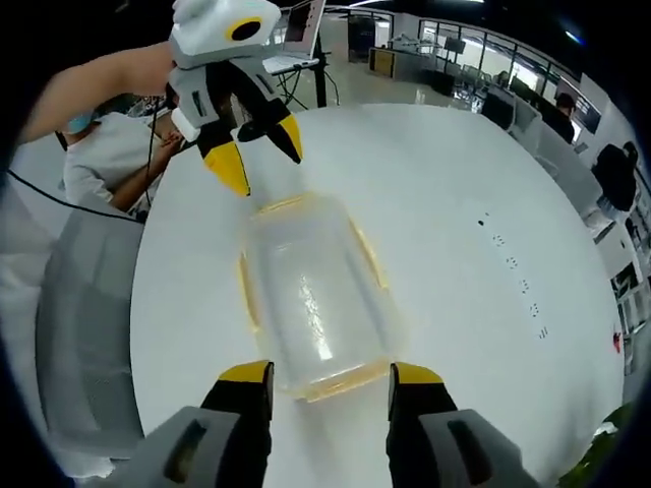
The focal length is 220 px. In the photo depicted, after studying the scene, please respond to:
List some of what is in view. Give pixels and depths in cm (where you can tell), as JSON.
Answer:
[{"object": "yellow latch", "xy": [247, 293], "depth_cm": 24.7}, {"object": "seated person", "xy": [97, 168]}, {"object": "container", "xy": [310, 295], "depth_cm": 24.4}]

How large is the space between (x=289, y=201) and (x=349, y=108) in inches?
16.77

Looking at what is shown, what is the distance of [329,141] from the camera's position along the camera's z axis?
1.336 feet

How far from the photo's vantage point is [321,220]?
298mm

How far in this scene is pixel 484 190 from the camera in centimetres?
33.3

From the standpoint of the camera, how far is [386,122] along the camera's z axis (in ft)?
1.515

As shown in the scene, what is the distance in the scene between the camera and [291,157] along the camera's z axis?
0.206m

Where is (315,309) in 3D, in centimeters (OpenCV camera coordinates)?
(-1.3, 5.6, 23.5)

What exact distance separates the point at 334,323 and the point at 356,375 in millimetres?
62

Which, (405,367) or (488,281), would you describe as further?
(488,281)

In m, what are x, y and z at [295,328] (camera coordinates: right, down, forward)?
(-0.035, 0.076, 0.225)

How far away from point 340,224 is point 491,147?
0.578 meters

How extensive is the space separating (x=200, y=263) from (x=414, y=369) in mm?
292

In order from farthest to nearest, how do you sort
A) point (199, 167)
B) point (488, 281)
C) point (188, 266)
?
point (199, 167) > point (188, 266) > point (488, 281)

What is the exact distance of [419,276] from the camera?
251 millimetres

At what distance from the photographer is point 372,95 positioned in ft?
8.200

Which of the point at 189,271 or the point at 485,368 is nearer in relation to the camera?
the point at 485,368

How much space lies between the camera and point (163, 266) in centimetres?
27.1
